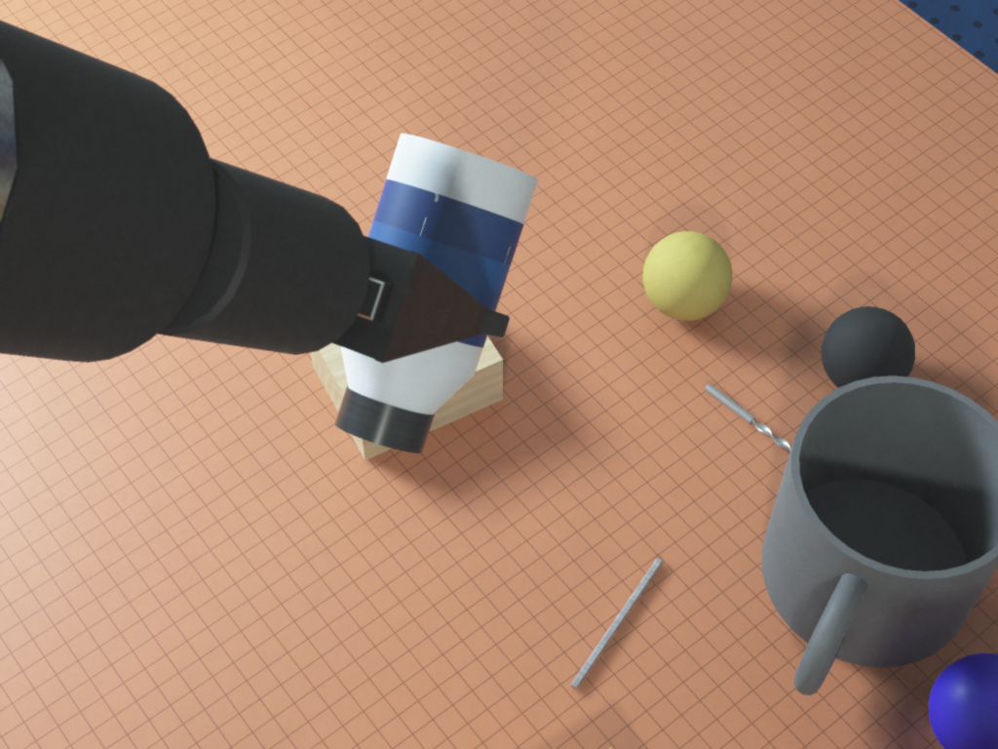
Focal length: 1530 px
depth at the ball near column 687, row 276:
66.2 cm.
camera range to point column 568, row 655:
60.1 cm.
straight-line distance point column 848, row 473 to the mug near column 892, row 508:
2.3 cm.
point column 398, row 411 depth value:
48.1 cm.
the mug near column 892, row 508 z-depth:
63.3 cm.
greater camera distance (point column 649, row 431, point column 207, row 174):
Point column 649, row 431.
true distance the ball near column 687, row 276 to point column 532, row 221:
9.6 cm.
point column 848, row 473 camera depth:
63.7 cm.
